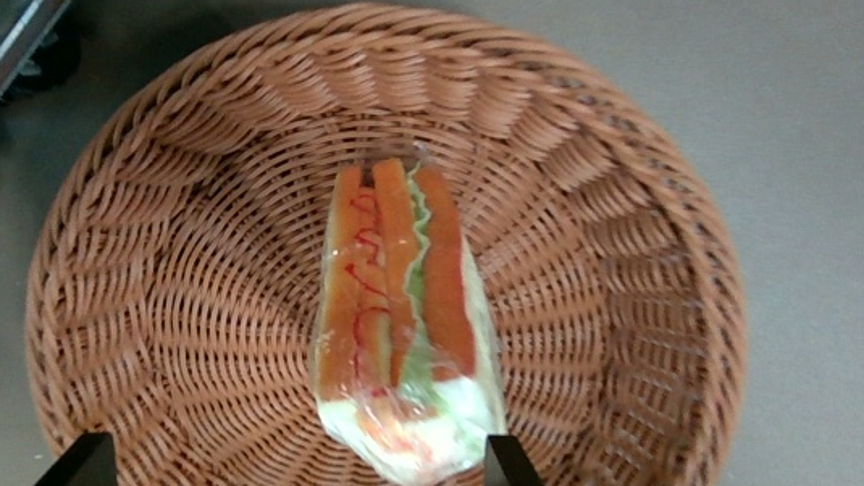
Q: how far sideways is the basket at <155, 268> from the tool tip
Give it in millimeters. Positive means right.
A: -80
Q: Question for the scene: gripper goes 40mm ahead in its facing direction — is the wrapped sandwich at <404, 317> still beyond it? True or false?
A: false
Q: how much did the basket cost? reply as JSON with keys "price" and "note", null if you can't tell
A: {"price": null, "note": "can't tell the price from the photo"}
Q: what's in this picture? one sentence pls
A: A hot-dog-style sandwich in clear plastic wrap lies in a round brown wicker basket on a grey surface, with dark gripper tips at the bottom edge.
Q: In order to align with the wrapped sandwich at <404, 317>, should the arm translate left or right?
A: right
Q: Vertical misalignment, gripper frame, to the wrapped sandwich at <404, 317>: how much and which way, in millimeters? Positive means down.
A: -26
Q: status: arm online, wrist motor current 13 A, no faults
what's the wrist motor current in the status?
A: The wrist motor current is 13 A.
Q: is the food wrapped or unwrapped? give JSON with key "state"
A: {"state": "wrapped"}
